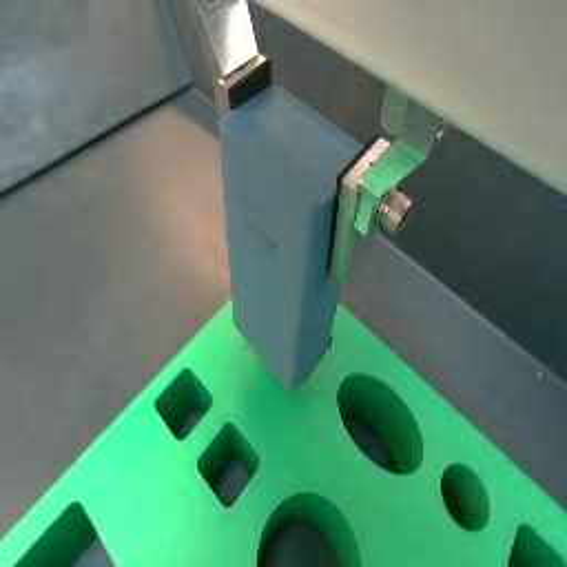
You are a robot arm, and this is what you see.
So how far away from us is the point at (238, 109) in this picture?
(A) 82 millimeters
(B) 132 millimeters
(B)

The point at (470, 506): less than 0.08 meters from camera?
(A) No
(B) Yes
(A)

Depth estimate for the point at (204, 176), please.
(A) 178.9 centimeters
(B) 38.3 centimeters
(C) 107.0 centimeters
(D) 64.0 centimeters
(B)

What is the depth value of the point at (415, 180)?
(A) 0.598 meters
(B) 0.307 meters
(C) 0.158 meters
(B)

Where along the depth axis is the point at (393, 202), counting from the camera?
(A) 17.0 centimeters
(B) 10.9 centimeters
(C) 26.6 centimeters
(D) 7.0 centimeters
(B)

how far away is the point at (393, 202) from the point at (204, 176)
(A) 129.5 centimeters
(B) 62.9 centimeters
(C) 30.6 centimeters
(C)

